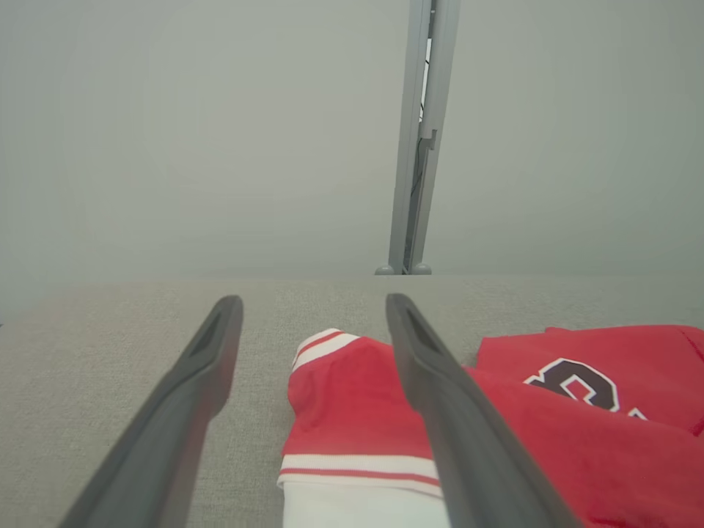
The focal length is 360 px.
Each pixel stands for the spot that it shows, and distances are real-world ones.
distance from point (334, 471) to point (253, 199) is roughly 57.5 cm
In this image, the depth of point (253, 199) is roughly 67.7 cm.
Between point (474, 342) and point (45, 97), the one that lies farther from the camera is point (45, 97).
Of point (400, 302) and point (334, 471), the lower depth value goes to point (400, 302).
